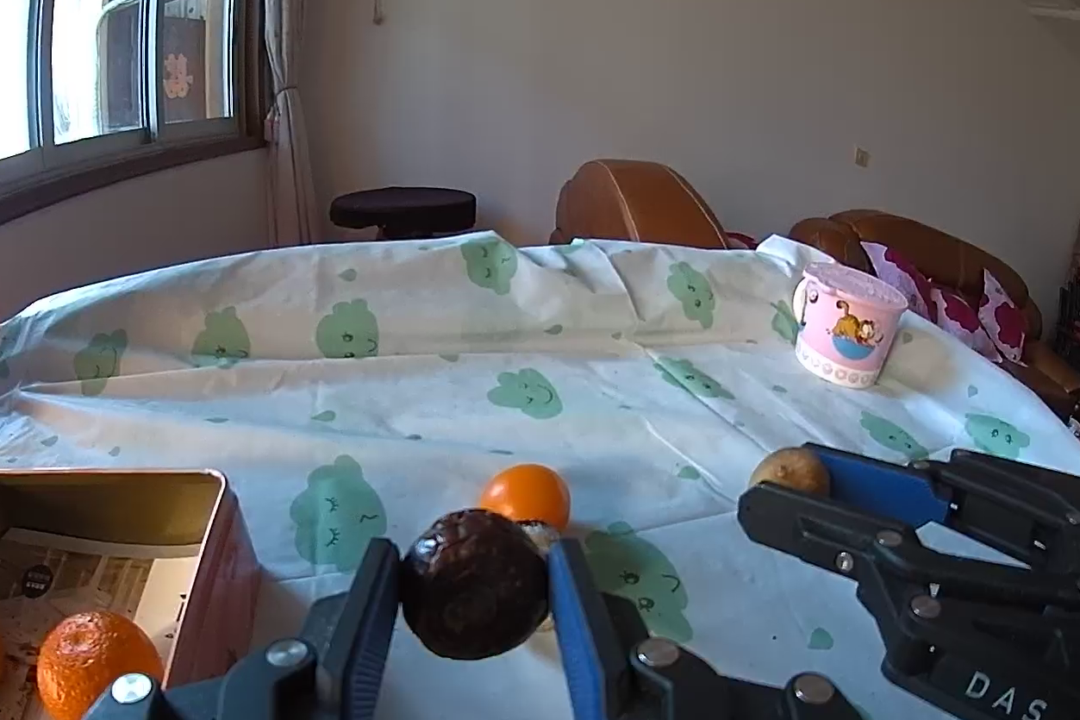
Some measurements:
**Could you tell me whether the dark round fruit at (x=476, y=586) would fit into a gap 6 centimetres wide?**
Yes.

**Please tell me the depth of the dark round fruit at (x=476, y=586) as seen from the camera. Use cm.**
11.2 centimetres.

